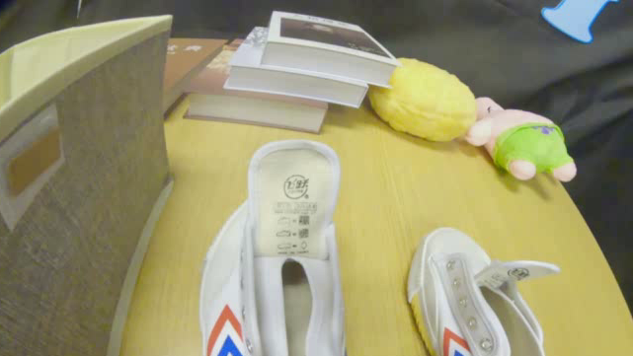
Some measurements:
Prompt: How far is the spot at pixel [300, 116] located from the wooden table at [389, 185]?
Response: 13.3 centimeters

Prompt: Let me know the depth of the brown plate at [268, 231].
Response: brown plate not visible

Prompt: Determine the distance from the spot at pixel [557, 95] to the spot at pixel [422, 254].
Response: 82.9 centimeters

